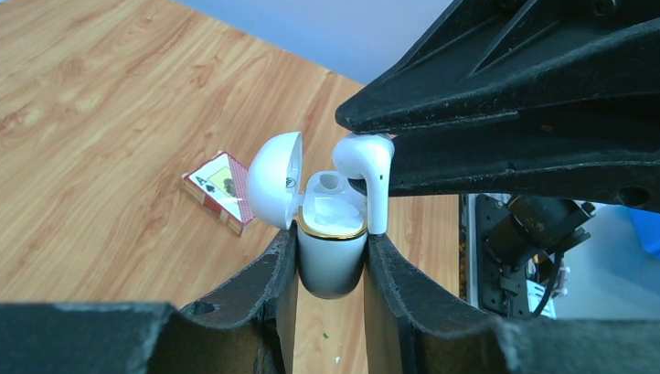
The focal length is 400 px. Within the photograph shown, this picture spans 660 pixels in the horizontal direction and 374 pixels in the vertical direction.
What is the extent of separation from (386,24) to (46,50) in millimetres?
508

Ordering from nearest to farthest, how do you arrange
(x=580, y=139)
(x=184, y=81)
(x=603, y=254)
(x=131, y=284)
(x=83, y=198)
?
(x=580, y=139)
(x=131, y=284)
(x=83, y=198)
(x=184, y=81)
(x=603, y=254)

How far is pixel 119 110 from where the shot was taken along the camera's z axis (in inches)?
19.49

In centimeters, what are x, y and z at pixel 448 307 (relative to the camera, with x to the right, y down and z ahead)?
(2.3, 2.4, 7.7)

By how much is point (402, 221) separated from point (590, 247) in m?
0.36

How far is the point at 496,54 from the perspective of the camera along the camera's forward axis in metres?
0.11

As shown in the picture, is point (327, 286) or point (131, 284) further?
point (131, 284)

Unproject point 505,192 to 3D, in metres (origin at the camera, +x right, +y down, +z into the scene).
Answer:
(0.052, 0.002, 0.116)

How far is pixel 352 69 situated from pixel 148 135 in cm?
41.3

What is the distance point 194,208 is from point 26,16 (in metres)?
0.38

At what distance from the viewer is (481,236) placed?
0.56 metres

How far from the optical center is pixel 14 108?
0.45m

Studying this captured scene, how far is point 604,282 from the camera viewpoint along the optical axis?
602 millimetres

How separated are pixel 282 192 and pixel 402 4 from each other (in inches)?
25.02

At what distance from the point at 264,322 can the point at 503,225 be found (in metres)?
0.52

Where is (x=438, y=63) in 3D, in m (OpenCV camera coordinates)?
(0.033, -0.037, 0.119)

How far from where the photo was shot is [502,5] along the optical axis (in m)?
0.13

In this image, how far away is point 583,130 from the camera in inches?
4.29

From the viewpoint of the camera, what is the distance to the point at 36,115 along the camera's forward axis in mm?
450

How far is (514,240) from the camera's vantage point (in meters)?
0.51

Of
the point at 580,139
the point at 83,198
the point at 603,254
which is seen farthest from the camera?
the point at 603,254

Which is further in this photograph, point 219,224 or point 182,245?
point 219,224

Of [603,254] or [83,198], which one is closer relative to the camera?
[83,198]
